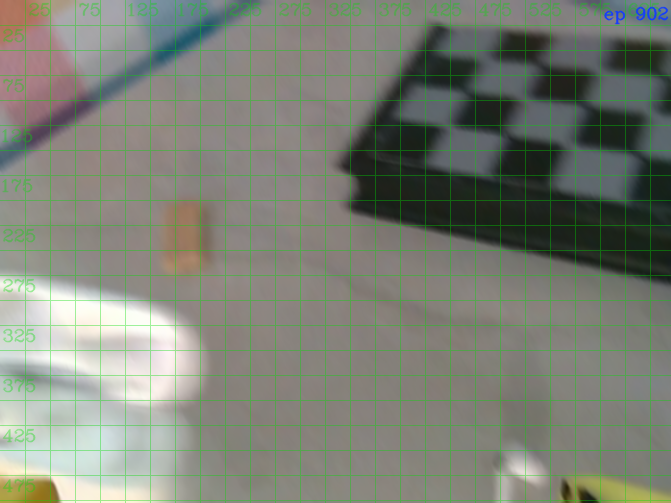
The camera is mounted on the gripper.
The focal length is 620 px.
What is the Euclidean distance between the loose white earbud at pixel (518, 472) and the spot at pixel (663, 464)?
2.7 inches

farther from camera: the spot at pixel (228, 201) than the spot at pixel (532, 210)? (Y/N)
Y

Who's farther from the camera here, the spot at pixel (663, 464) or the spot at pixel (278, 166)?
the spot at pixel (278, 166)

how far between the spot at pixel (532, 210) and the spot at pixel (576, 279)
2.0 inches

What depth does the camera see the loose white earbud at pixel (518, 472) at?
11.9 inches

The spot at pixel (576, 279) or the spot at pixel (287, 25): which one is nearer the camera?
the spot at pixel (576, 279)

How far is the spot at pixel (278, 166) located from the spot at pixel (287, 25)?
8.8 inches

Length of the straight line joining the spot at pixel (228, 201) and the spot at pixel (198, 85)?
7.1 inches

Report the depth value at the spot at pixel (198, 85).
23.9 inches

